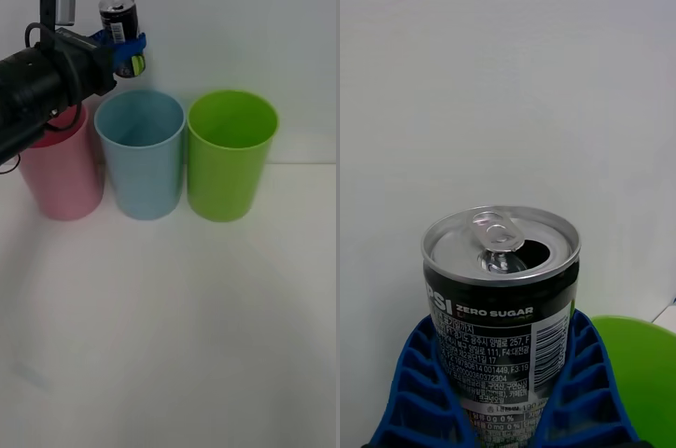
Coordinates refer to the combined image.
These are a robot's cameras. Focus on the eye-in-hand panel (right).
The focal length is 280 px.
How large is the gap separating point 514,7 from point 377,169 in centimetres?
13.8

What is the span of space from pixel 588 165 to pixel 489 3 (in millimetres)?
157

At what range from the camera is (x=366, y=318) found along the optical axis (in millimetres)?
168

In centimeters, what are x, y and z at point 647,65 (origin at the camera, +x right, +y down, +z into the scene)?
(14.8, -16.9, 28.9)

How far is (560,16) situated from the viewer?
204mm

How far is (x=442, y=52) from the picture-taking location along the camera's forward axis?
0.16 m

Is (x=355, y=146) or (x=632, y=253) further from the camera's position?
(x=632, y=253)

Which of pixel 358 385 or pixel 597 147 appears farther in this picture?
pixel 597 147

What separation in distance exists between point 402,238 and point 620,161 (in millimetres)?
248

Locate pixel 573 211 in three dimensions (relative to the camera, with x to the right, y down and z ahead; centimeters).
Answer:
(6.6, -1.4, 27.5)

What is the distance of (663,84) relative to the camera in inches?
12.57

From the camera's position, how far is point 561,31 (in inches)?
8.17

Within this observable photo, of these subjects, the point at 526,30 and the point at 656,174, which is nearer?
the point at 526,30

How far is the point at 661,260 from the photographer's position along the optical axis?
1.663 ft

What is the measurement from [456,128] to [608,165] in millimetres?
184

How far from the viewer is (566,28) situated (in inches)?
8.25

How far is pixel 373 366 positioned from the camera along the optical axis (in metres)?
0.18
